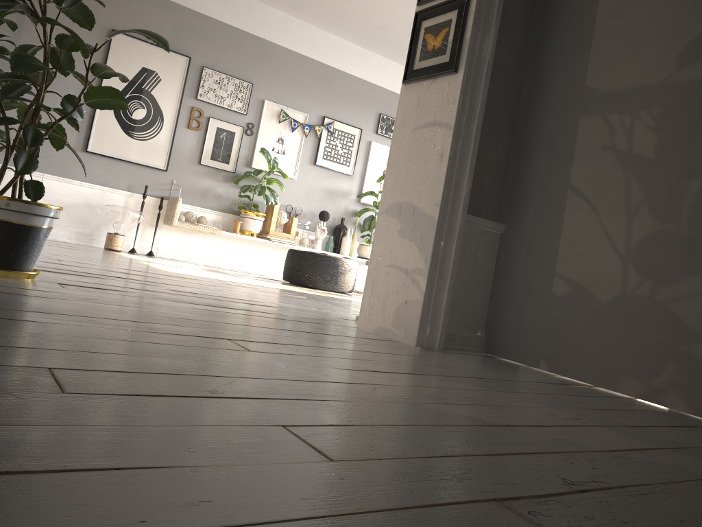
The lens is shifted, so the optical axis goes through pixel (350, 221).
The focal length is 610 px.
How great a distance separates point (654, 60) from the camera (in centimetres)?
236

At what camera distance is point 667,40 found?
2332 mm

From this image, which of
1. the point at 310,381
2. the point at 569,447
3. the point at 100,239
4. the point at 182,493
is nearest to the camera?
the point at 182,493

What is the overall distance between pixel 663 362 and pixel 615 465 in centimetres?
113

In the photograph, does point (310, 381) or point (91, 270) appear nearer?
point (310, 381)

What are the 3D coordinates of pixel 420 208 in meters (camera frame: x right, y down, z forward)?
(0.30, -0.06, 2.64)

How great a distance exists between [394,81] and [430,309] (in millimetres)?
5867

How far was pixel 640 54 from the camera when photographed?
7.92ft

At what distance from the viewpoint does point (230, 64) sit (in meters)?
6.67

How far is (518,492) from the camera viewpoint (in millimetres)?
883

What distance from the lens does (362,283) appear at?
7822mm

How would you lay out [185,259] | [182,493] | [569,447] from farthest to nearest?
1. [185,259]
2. [569,447]
3. [182,493]

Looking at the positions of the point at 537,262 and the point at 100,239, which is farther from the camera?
the point at 100,239

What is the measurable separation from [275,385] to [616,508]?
682mm

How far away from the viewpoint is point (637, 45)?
2.43 meters

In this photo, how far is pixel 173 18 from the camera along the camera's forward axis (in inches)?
248

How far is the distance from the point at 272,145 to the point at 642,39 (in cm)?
501

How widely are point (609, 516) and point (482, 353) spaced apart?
1.92 m

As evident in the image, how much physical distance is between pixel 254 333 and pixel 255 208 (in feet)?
15.5

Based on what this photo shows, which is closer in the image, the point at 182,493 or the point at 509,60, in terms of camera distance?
the point at 182,493

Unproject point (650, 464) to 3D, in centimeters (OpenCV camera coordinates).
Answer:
(60, 48, 121)

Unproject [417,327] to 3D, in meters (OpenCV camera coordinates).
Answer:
(0.28, 0.44, 2.51)

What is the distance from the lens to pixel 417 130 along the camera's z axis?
2761 mm
